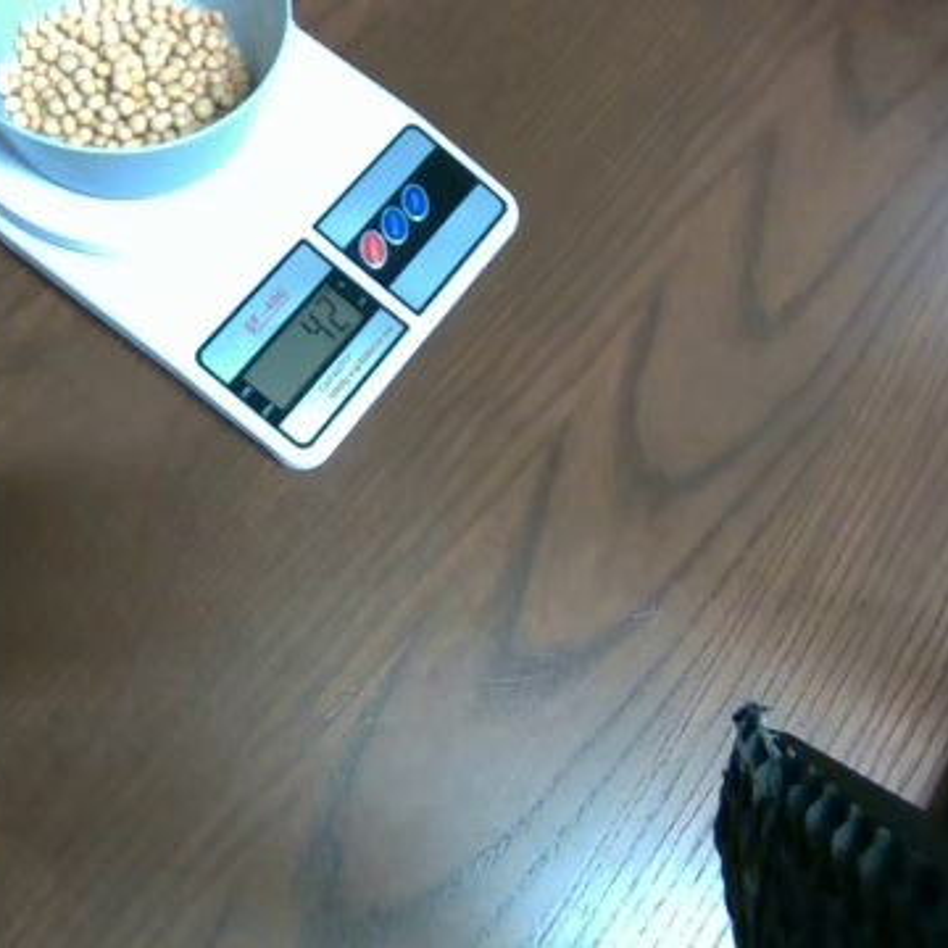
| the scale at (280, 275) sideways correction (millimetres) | left by 27 |
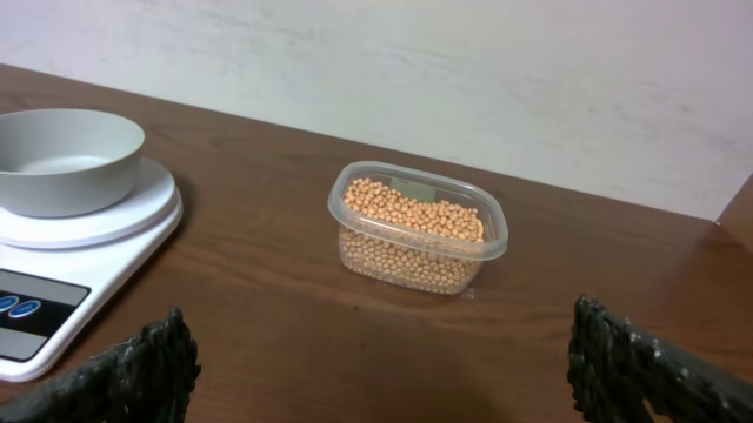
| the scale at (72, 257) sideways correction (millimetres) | left by 228 |
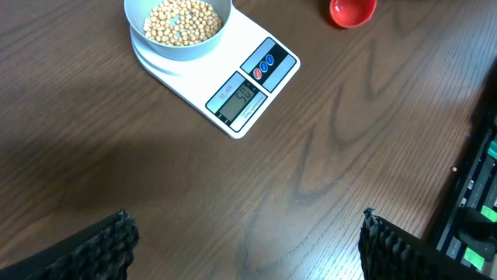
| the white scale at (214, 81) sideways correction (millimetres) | left by 46 |
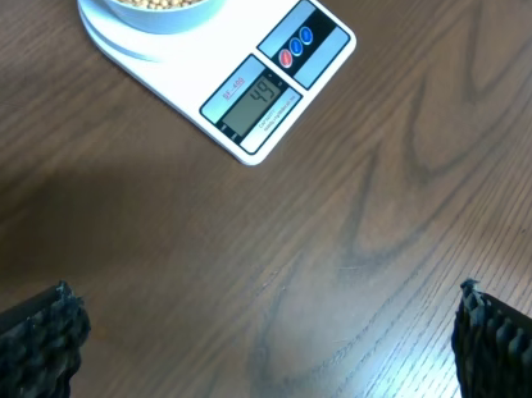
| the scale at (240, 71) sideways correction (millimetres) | left by 26 |
